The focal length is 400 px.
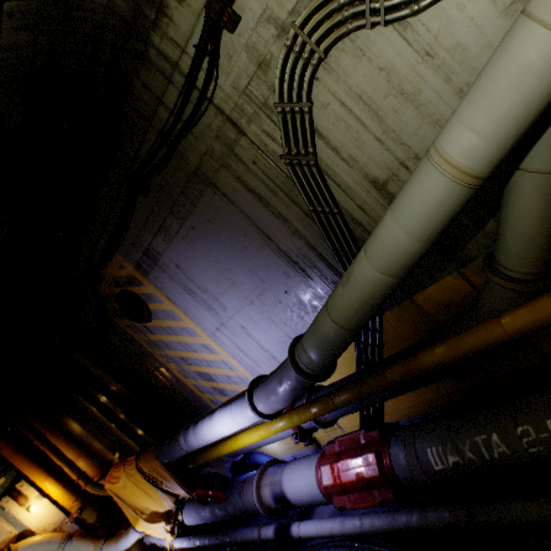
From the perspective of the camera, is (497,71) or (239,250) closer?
(497,71)

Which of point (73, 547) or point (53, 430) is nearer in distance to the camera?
point (73, 547)

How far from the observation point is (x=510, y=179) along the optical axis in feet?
9.94

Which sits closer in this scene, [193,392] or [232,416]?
[232,416]

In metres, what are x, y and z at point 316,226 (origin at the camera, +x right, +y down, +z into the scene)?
(0.55, -0.65, 5.04)

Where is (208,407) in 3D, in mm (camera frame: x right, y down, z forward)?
(-1472, 2915, 9455)

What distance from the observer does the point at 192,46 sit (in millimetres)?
4389

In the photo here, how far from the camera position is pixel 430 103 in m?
3.53

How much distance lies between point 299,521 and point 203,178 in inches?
220

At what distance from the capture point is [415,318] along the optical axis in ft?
16.9

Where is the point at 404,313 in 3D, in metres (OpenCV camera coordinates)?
(1.73, 0.48, 5.18)

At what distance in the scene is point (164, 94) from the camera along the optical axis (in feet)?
16.3

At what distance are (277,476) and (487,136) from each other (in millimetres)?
6780

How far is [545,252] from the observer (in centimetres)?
318

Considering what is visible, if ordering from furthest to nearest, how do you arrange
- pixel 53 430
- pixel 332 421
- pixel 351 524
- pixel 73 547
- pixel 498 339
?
pixel 53 430 > pixel 73 547 > pixel 332 421 > pixel 351 524 > pixel 498 339

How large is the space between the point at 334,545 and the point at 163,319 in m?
4.78

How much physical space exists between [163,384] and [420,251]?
812 centimetres

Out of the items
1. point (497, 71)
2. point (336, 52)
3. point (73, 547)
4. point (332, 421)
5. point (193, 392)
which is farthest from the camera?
point (73, 547)

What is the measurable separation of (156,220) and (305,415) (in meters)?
3.76

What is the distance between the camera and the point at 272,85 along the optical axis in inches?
165

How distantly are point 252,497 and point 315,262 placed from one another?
5067 mm

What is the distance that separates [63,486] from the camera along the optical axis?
12.0 meters

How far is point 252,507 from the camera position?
8000mm
